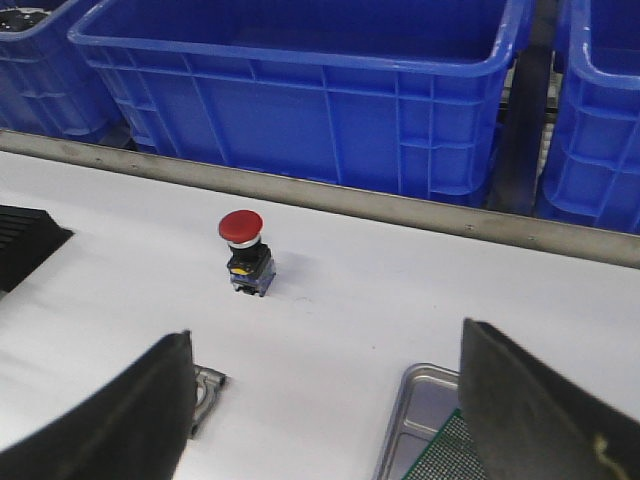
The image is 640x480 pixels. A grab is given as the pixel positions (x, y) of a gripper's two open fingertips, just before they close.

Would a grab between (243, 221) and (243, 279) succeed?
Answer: Yes

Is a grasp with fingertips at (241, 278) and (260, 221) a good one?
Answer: Yes

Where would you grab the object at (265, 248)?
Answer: [[213, 258], [279, 240]]

